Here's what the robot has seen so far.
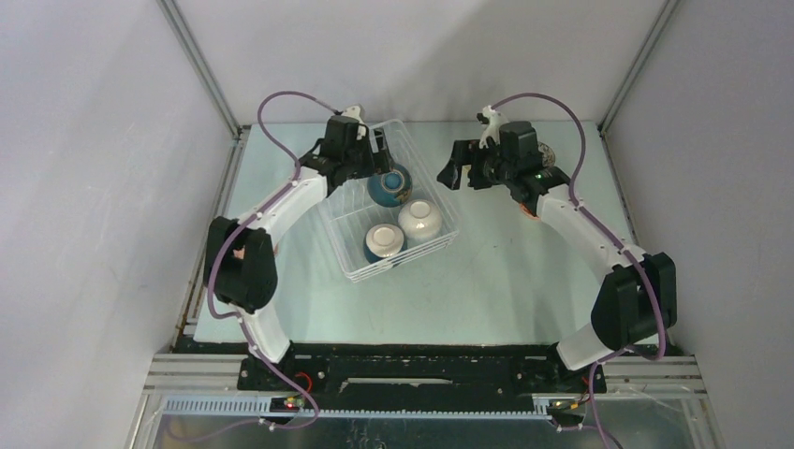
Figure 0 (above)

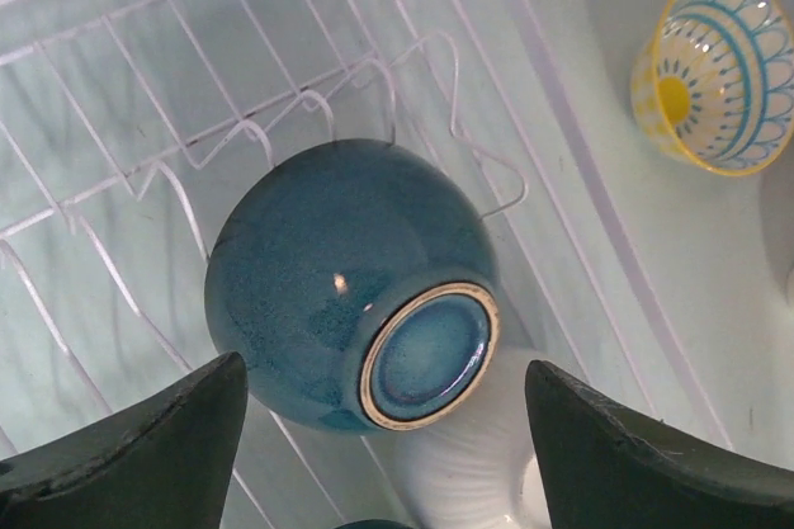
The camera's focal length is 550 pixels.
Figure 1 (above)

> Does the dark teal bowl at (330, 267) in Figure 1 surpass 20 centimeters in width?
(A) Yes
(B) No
B
